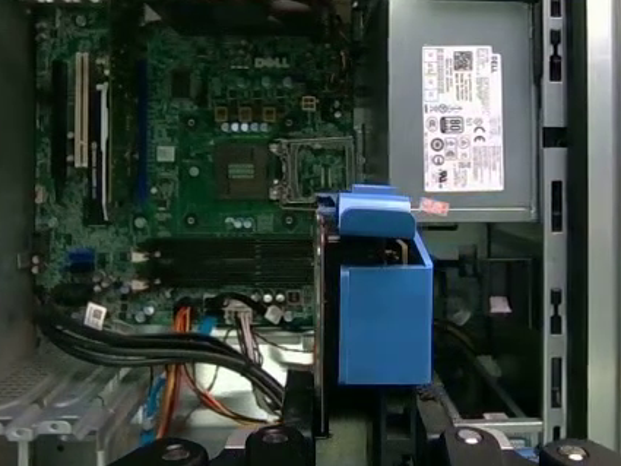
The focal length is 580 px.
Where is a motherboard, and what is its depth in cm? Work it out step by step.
Location: (190, 148)
Endpoints: (36, 164), (356, 168)
Size in the image = sqrt((356 - 36)^2 + (168 - 164)^2) = 320 px
Actual size: about 24.4 cm
Depth = focal length * actual size / size in the image = 580 * 24.4 / 320 = 44.2 cm
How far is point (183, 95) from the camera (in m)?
0.442
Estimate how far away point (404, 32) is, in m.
0.307
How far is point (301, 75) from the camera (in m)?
0.446
